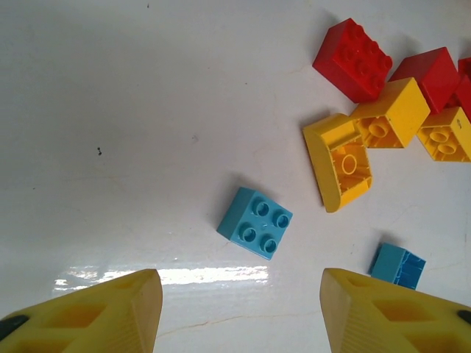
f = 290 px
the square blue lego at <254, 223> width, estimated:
0.036 metres
